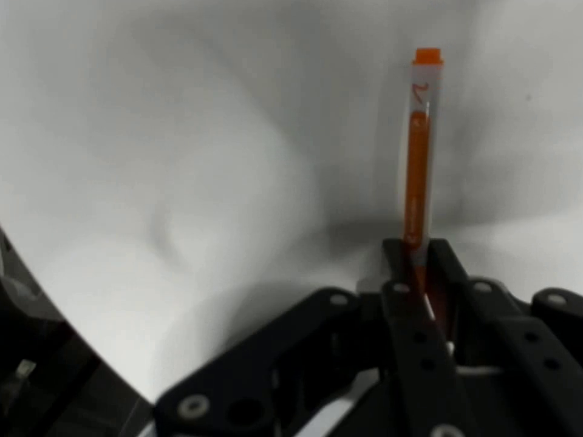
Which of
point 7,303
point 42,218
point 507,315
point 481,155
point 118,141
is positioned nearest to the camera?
point 507,315

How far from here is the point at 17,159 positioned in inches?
8.77

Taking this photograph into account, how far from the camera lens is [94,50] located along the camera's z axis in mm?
191

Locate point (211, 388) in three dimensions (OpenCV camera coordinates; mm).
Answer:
(-16, 34, 90)

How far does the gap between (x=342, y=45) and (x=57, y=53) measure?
4.65 inches

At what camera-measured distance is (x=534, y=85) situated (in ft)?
0.53

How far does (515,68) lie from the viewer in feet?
0.53

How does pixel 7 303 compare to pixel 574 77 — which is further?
pixel 7 303

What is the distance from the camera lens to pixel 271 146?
0.20 meters

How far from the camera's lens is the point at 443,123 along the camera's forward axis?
176 mm

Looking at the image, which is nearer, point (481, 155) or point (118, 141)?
point (481, 155)

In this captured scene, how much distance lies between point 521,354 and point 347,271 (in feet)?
0.43

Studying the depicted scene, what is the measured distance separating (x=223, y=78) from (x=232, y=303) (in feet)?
0.38

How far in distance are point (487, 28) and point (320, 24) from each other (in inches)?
2.42

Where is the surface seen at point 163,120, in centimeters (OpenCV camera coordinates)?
(-5.5, -4.2, 19.9)

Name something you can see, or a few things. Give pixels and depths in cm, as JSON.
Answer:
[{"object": "slim orange pen", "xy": [418, 176], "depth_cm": 15.2}]

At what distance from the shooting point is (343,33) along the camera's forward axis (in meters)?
0.17

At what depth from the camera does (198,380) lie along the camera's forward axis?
0.303 ft
